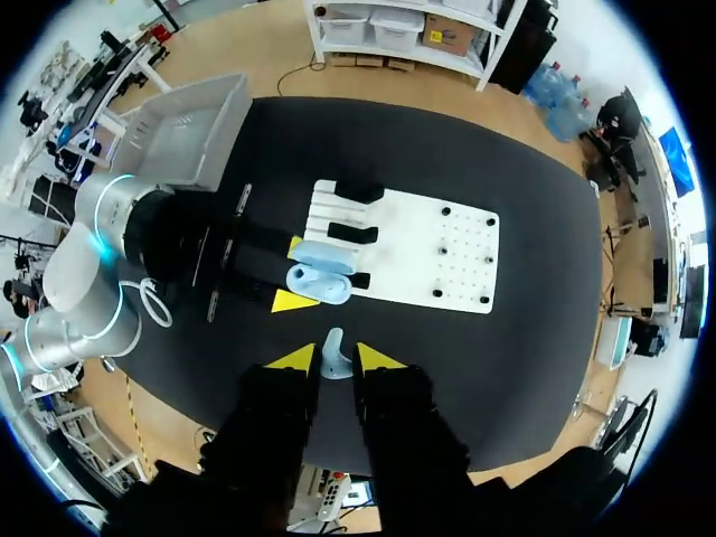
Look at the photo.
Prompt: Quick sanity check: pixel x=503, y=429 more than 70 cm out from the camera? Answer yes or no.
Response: no

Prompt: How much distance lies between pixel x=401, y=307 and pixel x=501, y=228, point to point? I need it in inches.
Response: 8.3 in

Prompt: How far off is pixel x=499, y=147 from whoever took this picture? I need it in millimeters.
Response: 334 mm

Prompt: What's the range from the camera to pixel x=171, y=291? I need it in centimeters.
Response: 35.3 cm

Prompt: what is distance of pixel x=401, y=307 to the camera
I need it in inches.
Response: 12.7 in

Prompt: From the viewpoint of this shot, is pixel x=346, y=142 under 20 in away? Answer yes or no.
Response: yes

